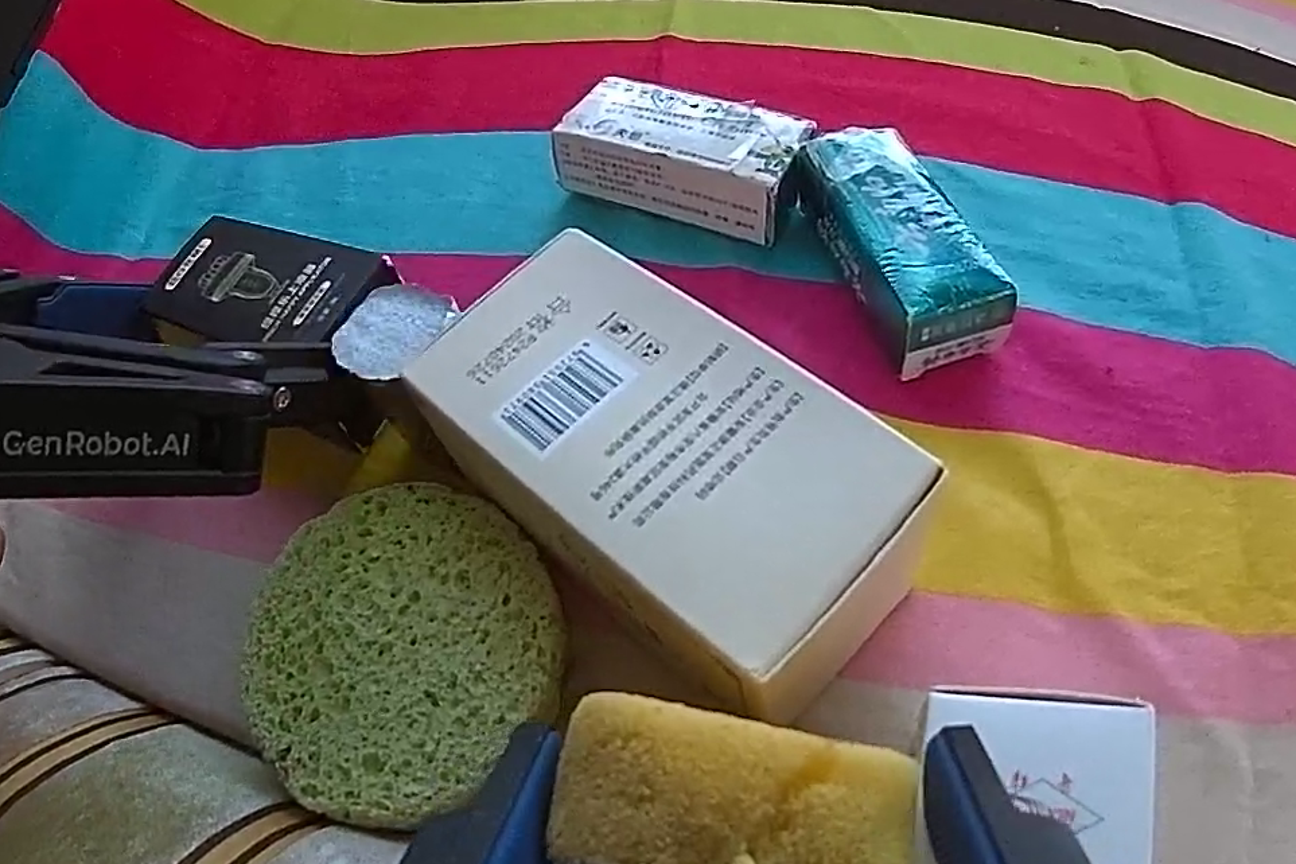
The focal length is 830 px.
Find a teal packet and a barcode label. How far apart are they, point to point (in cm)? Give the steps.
Teal packet: pixel (940, 304), depth ≈ 18.6 cm
Barcode label: pixel (567, 394), depth ≈ 14.7 cm
Difference in the image plane ≈ 8.3 cm
Depth difference = 18.6 - 14.7 = 3.9 cm
Straight-line distance = √(difference in the image plane² + depth difference²) = √(8.3² + 3.9²) = 9.2 cm
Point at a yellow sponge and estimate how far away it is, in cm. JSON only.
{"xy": [664, 790], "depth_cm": 10.1}
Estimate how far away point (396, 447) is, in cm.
20.4
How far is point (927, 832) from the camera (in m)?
0.104
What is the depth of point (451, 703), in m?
0.157
